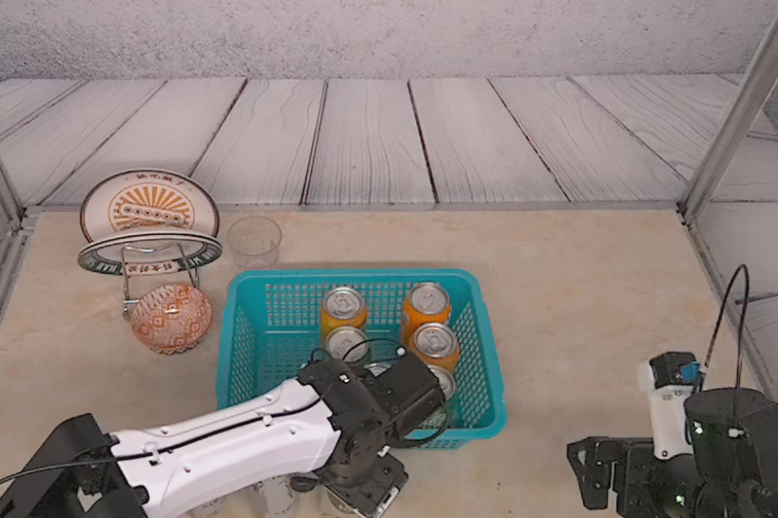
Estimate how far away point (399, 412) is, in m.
0.65
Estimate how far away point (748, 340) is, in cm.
111.6
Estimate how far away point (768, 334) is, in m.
1.09
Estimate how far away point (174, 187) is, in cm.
102.2
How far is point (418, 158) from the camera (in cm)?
118.5
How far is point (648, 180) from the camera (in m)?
1.23
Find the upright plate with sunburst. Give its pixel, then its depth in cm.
(134, 200), 103.1 cm
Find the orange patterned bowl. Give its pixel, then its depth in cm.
(171, 319), 107.5 cm
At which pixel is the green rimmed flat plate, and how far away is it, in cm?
(137, 253), 100.9 cm
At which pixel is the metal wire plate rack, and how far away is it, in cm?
(123, 259), 102.1 cm
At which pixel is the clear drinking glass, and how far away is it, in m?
(255, 239), 1.135 m
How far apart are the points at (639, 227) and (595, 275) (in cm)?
14.2
